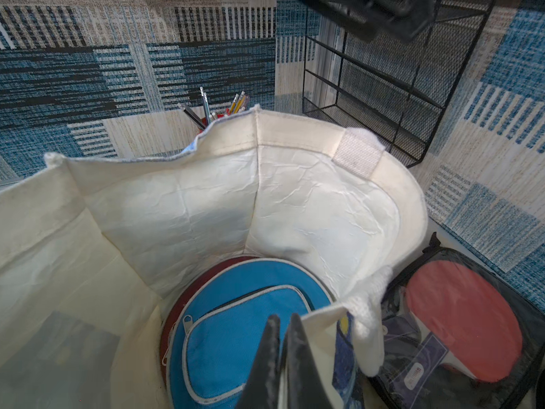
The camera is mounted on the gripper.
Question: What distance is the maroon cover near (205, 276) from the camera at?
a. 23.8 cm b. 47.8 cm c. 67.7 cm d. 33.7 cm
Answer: d.

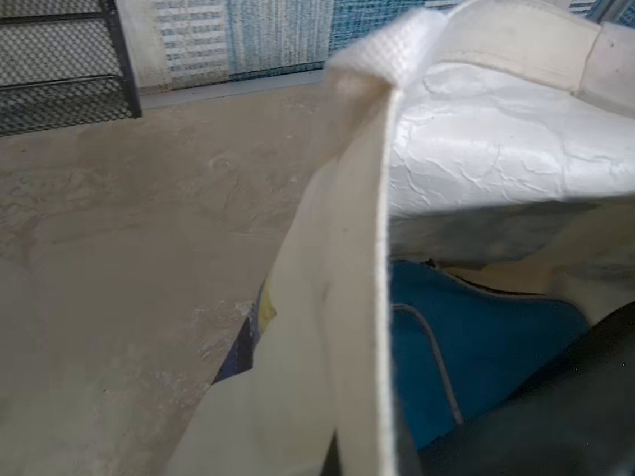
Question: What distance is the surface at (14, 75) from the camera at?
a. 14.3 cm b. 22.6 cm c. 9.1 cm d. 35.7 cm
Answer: d.

